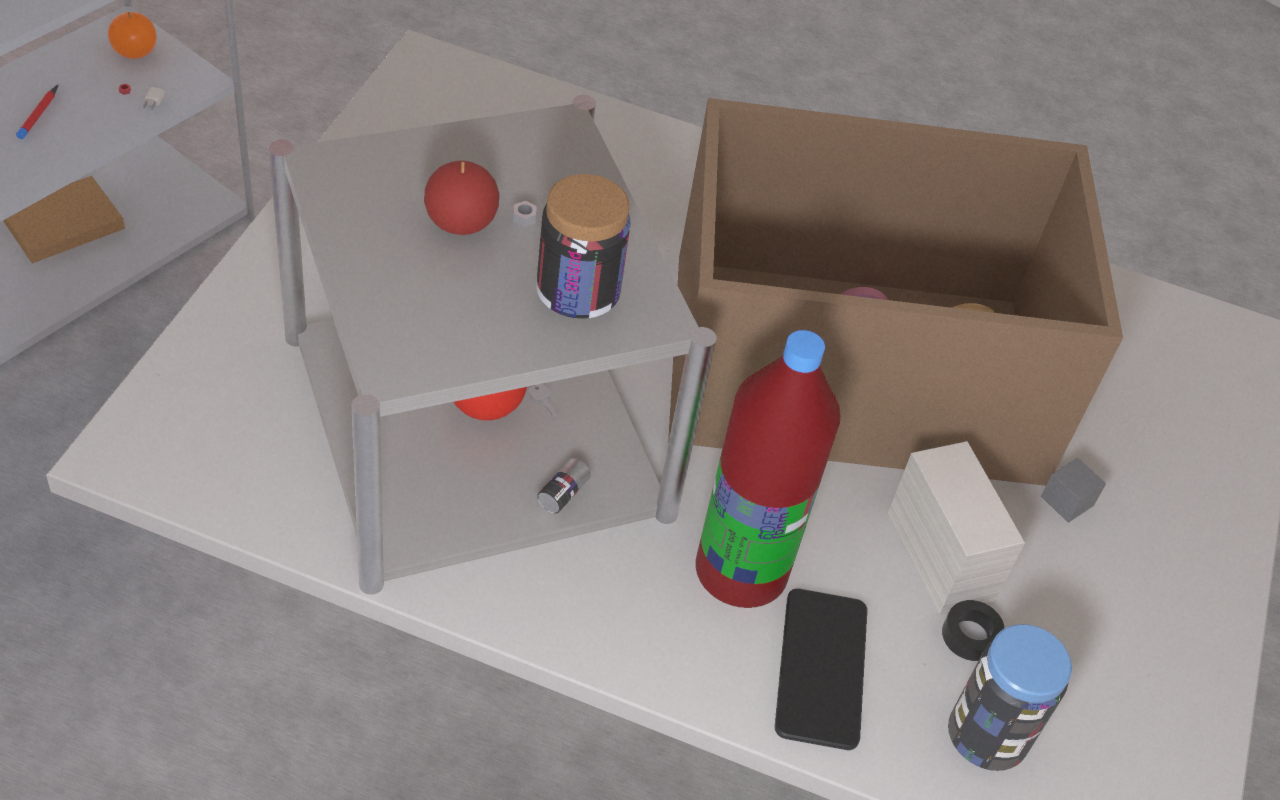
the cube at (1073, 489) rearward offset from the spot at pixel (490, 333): 0.24 m
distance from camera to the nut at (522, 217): 1.37 m
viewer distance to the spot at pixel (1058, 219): 1.61 m
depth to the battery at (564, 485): 1.46 m
